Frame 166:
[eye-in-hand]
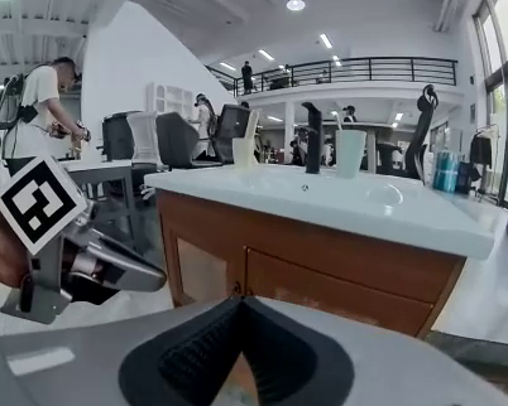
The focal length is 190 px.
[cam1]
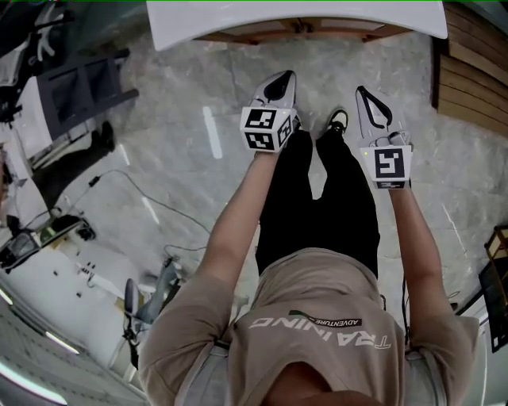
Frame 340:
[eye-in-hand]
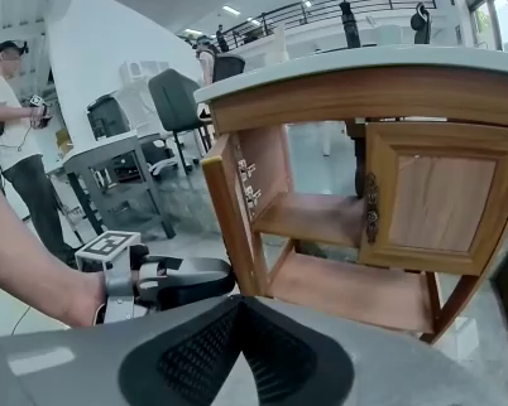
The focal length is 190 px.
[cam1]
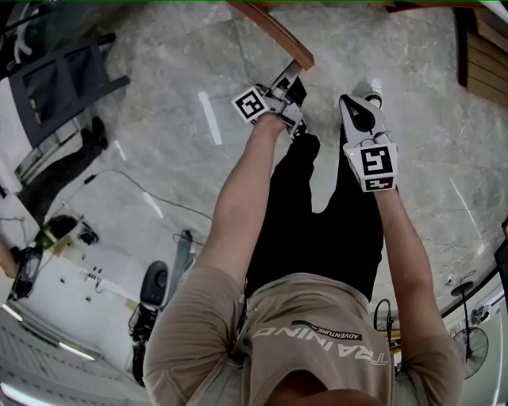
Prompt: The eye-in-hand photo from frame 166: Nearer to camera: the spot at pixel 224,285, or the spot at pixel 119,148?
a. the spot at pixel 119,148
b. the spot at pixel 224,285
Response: b

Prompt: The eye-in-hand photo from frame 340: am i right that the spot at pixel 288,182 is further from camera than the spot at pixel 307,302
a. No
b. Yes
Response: b

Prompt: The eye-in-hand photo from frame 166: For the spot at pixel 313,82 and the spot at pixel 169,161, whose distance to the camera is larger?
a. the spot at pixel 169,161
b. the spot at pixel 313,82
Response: b

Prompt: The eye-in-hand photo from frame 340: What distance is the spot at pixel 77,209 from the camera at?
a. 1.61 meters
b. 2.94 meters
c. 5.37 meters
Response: a

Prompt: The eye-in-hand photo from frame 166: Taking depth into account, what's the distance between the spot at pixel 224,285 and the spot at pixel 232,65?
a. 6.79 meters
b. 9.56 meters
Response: a

